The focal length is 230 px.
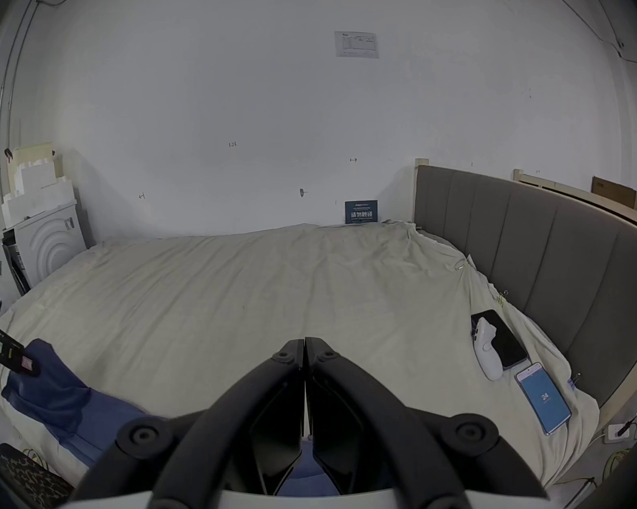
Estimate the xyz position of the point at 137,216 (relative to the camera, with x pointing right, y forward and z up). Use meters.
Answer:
(-1.141, 1.143, 0.224)

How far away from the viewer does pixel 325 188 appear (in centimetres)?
114.9

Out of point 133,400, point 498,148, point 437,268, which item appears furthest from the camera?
point 498,148

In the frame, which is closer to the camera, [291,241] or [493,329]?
[493,329]

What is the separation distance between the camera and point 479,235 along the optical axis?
59.3 cm

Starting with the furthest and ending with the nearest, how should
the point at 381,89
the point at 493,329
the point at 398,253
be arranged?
the point at 381,89 > the point at 398,253 > the point at 493,329

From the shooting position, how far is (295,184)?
113.2cm

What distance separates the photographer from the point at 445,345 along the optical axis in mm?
404

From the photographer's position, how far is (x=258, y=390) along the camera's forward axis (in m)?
0.065

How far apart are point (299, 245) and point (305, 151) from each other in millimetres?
492

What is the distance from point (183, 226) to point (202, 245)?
341 millimetres

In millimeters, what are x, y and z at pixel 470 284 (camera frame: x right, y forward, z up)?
(421, 545, -88)

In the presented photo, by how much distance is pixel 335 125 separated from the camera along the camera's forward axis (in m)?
1.018

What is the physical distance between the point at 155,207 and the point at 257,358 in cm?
121.3

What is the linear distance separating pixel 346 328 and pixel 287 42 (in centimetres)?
128.7

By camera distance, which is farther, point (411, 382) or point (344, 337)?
point (344, 337)

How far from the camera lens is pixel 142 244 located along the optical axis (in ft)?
3.421

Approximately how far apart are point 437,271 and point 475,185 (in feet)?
0.985

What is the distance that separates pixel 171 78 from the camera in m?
0.832

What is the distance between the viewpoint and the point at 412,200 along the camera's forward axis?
3.897ft

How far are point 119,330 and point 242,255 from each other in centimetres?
52.9

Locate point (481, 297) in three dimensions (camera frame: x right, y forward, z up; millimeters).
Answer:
(420, 496, -116)

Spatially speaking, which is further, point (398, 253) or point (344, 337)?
point (398, 253)
